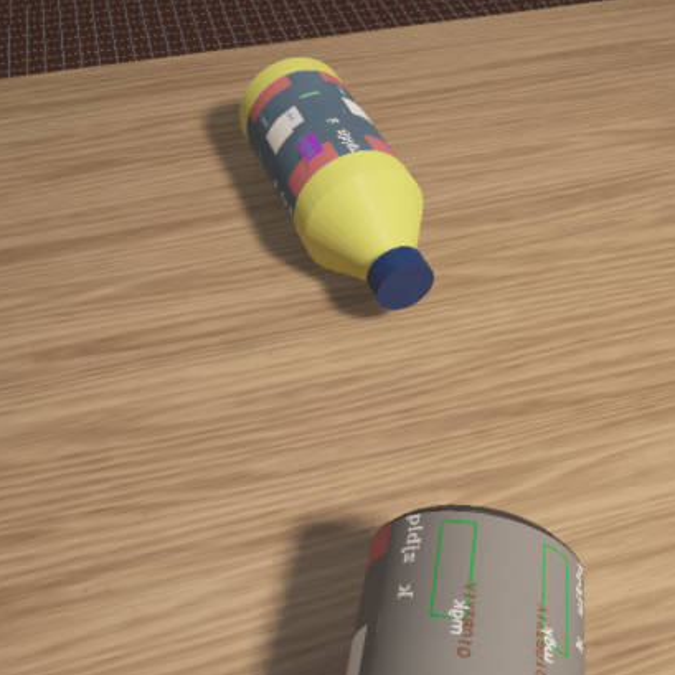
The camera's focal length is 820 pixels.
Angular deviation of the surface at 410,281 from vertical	0 deg
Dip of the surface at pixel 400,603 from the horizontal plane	39 deg
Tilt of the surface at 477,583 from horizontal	2 deg
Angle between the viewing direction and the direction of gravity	42 deg
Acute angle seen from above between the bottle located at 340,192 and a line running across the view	69 deg
